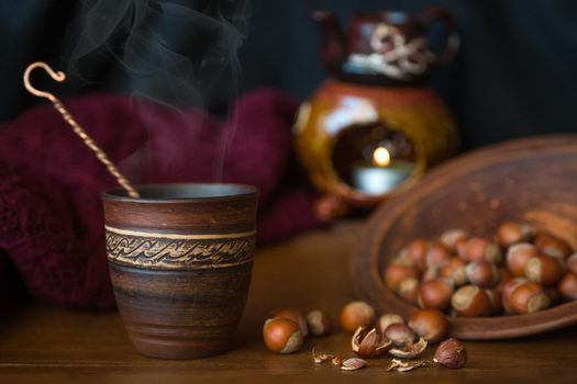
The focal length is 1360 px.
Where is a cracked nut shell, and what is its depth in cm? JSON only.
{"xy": [369, 343], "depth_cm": 62.7}
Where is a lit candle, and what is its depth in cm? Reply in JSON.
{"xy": [380, 173], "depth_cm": 96.3}
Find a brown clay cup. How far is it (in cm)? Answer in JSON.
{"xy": [181, 264], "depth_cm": 60.7}
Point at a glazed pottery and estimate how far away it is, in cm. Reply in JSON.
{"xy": [375, 110], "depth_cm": 93.7}
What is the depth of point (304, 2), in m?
1.067
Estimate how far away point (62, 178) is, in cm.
77.2
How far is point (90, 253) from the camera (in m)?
0.723
